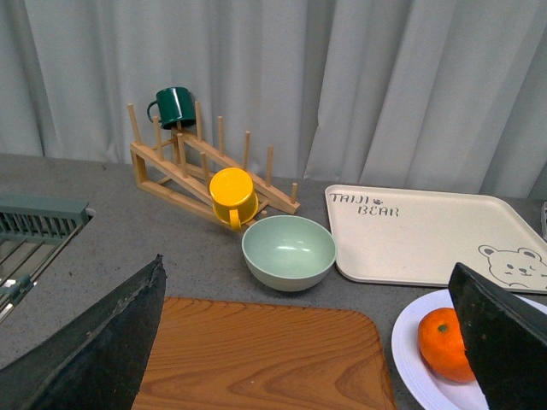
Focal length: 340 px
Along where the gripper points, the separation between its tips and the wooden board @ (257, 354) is 178 mm.
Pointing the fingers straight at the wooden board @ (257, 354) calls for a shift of 27 mm left and 273 mm down.
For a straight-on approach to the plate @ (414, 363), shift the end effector 149 mm right and 272 mm down.
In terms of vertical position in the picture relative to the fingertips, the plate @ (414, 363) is further down.
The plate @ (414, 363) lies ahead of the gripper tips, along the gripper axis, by 164 mm.
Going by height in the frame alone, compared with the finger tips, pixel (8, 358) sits lower.
